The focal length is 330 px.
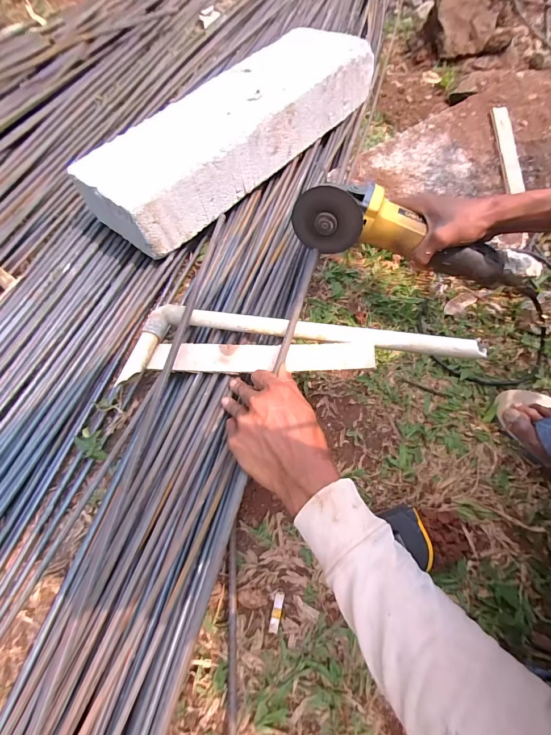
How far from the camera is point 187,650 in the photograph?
0.250 meters

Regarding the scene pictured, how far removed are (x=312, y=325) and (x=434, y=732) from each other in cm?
34.9

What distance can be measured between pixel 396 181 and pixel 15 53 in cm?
109.9

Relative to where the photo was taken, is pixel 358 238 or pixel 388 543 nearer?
pixel 388 543

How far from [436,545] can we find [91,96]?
1243mm

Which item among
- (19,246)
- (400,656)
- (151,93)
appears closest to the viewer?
(400,656)

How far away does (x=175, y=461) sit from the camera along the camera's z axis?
37.4cm

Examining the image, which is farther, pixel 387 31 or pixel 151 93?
pixel 387 31

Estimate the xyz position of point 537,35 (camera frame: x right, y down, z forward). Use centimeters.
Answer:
(70.5, -89.3, 88.8)

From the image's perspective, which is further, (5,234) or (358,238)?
(5,234)

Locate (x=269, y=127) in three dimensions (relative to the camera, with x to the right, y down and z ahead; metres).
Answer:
(-0.010, -0.414, 0.570)

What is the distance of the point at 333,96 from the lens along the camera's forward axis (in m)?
0.639

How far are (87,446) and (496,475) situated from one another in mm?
540

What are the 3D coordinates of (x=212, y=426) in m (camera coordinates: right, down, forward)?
(-0.075, 0.071, 0.395)

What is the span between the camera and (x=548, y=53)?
85.5 cm

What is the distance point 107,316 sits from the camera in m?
0.531

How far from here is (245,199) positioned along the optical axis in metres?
0.620

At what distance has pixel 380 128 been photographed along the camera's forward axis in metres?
0.816

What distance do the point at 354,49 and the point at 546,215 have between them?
1.746 ft

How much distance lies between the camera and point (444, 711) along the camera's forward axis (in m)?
0.190

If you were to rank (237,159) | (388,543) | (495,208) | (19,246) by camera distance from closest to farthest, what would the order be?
1. (388,543)
2. (495,208)
3. (237,159)
4. (19,246)

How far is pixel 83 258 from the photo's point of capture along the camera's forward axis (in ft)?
1.953

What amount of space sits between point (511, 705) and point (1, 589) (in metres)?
0.481
